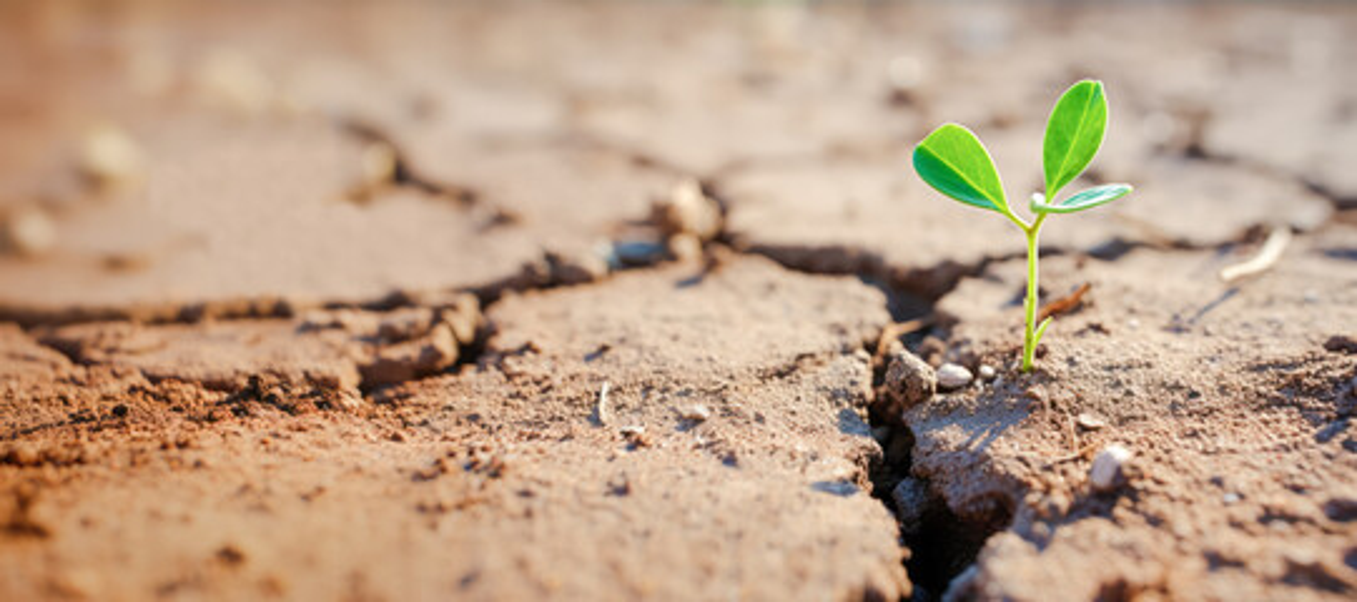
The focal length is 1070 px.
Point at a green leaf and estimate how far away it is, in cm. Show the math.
Position in the image: (1074, 134)
Edge pixels: (1049, 196), (1094, 81)
Size in the image = √((1094 − 1049)² + (196 − 81)²) = 123 px
Actual size ≈ 2.6 cm
Distance = focal length × actual size / size in the image = 1070 × 2.6 / 123 = 22.6 cm
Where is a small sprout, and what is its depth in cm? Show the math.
Position in the image: (1059, 161)
Edge pixels: (1022, 367), (1089, 81)
Size in the image = √((1089 − 1022)² + (367 − 81)²) = 294 px
Actual size ≈ 6.3 cm
Distance = focal length × actual size / size in the image = 1070 × 6.3 / 294 = 22.9 cm
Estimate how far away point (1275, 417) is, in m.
0.226
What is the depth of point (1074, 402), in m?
0.236
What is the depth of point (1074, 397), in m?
0.237
